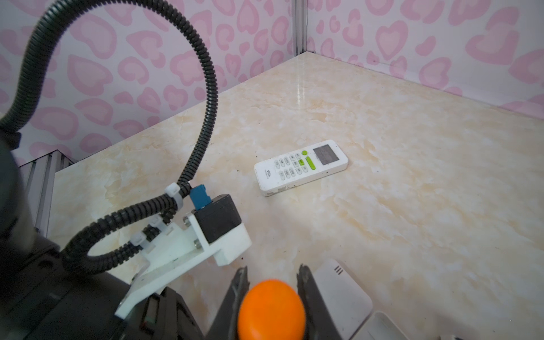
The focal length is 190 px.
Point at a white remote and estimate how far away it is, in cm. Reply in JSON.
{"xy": [282, 172], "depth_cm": 28.8}
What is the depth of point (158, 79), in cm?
48.6
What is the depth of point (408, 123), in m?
0.340
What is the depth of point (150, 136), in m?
0.422
